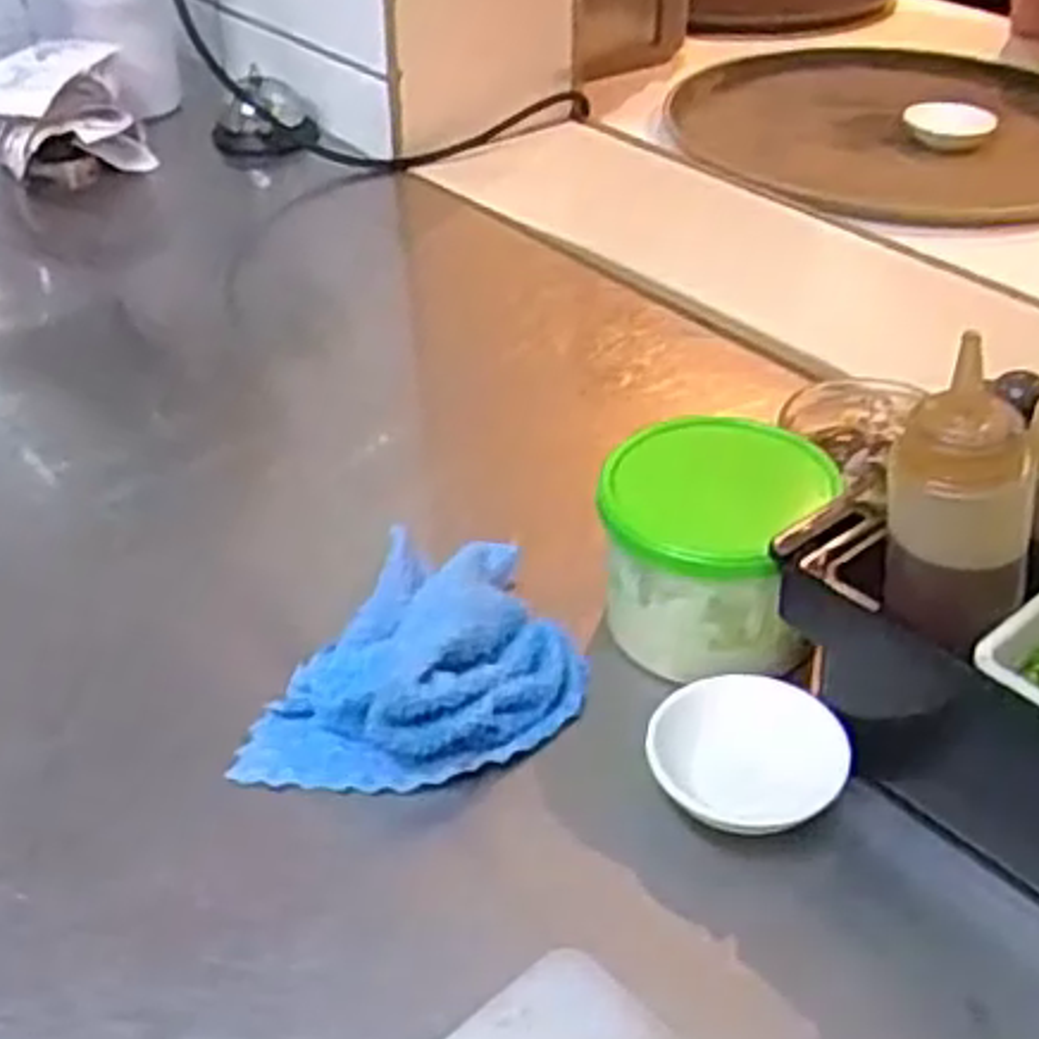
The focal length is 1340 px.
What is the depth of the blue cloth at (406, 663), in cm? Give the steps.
Edge pixels: (264, 708), (584, 706)
Actual span ≈ 12.9 cm
Apparent span = √((584 - 264)² + (708 - 706)²) = 320 px
Depth = focal length × actual span / apparent span = 1340 × 12.9 / 320 = 54.0 cm
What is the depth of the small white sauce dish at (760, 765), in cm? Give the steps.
Edge pixels: (644, 753), (852, 753)
Actual span ≈ 7.9 cm
Apparent span = 852 - 644 = 208 px
Depth = focal length × actual span / apparent span = 1340 × 7.9 / 208 = 50.9 cm
